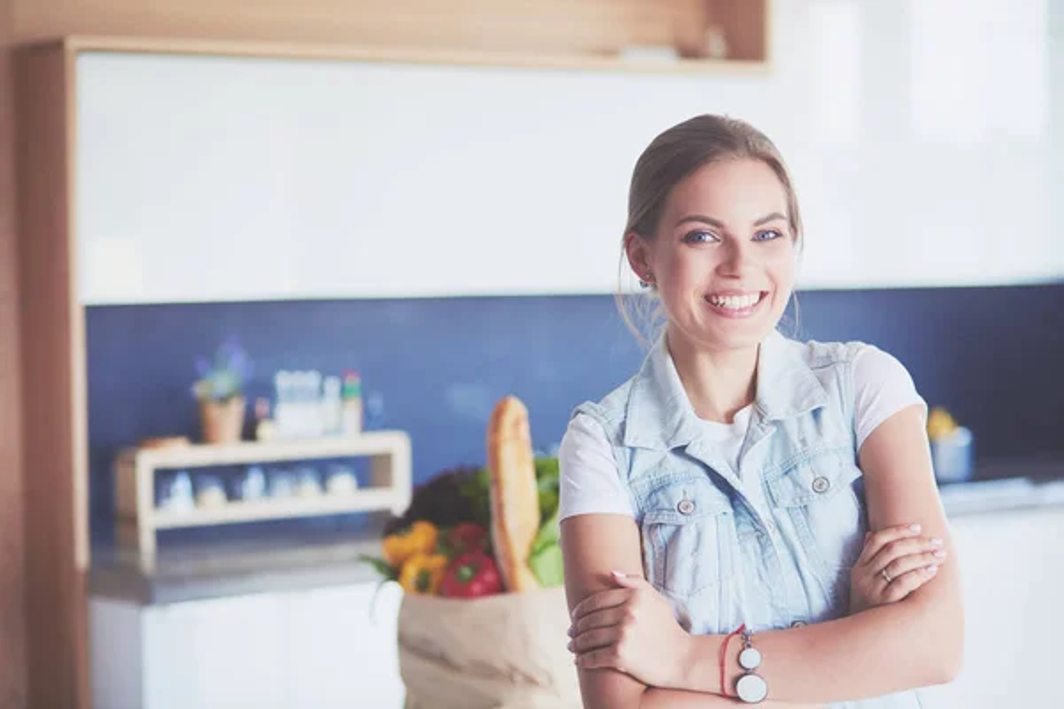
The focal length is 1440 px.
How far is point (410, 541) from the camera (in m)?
1.914
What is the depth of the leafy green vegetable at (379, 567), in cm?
194.2
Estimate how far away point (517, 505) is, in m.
1.854
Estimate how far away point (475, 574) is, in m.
1.835
